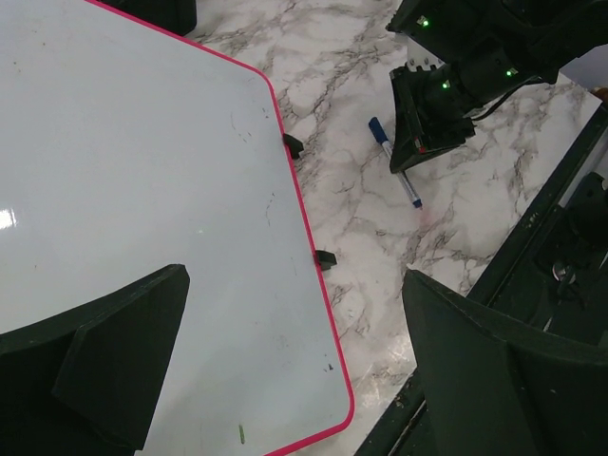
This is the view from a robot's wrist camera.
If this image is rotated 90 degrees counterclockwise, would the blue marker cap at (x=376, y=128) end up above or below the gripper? above
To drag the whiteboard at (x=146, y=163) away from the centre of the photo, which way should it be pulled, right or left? left
